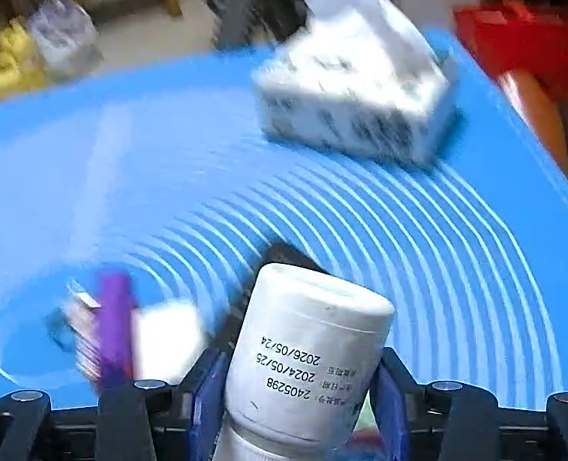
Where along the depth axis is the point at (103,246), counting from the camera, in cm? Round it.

Approximately 37 centimetres.

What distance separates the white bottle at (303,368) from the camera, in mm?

111 millimetres or so.

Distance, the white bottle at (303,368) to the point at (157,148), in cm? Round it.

Straight line: 37 centimetres.

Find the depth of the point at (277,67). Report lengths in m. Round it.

It's 0.41 metres away.

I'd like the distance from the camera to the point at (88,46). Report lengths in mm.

I'd say 1675 millimetres.

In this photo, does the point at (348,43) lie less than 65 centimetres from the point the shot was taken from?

yes

